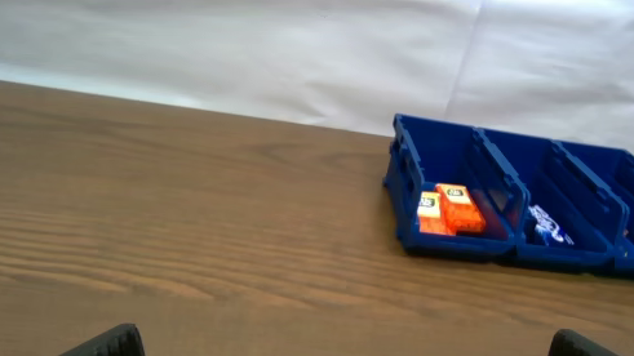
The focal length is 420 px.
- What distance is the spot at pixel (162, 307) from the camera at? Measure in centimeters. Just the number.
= 30
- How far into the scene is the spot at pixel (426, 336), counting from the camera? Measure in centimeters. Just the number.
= 31
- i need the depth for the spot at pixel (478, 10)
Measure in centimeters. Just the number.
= 53
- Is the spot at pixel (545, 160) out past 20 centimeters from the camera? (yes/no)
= Yes.
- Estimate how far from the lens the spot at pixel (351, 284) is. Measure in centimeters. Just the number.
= 34
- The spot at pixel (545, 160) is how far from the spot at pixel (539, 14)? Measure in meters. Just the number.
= 0.20
